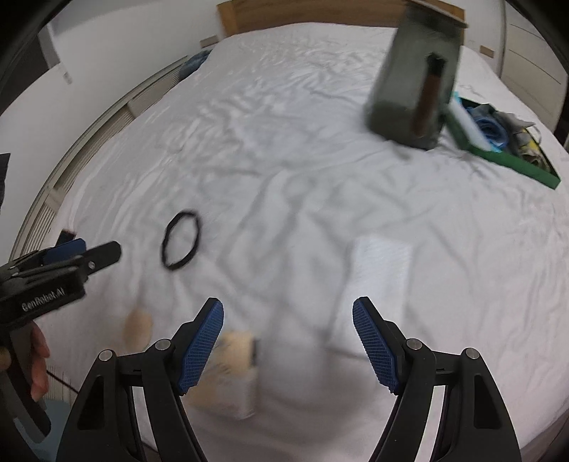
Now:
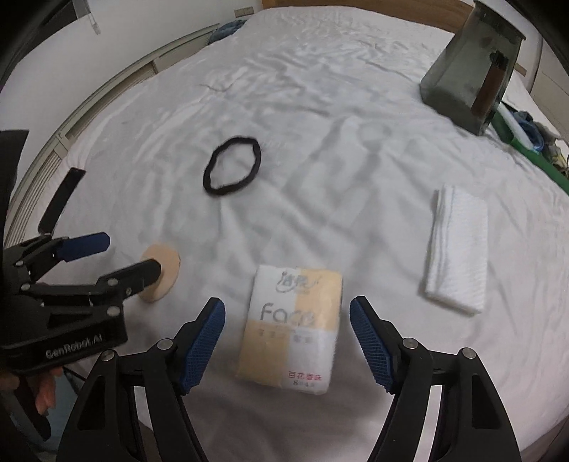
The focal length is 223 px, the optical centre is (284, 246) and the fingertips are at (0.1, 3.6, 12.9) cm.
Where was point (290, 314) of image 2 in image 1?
[214, 365]
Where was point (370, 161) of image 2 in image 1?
[288, 224]
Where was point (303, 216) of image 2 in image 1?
[230, 285]
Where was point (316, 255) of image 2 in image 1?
[240, 317]
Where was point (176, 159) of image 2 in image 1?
[141, 233]
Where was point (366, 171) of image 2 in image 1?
[283, 235]
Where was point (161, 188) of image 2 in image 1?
[133, 260]
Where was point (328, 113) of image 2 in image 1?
[258, 172]
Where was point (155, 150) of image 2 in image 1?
[126, 222]
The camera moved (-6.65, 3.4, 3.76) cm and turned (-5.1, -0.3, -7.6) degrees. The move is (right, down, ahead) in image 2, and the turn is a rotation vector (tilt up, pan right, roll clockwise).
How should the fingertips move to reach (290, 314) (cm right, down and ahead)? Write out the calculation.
In image 1: (214, 365)
Lens distortion: too large to triangulate
Estimated depth ≈ 12.6 cm
Right of the camera ≈ 0.4 cm
Down from the camera ≈ 4.0 cm
From the fingertips = (right, down, depth) − fingertips = (0.4, 4.0, 12.6) − (0.1, 3.6, 12.9) = (0.3, 0.4, -0.3) cm
Would closing now pinch that exact spot? yes
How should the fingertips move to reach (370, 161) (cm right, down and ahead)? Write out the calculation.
In image 1: (288, 224)
Lens distortion: too large to triangulate
Estimated depth ≈ 17.5 cm
Right of the camera ≈ 7.5 cm
Down from the camera ≈ -7.4 cm
From the fingertips = (right, down, depth) − fingertips = (7.5, -7.4, 17.5) − (0.1, 3.6, 12.9) = (7.4, -11.0, 4.6) cm
Would closing now pinch that exact spot? no
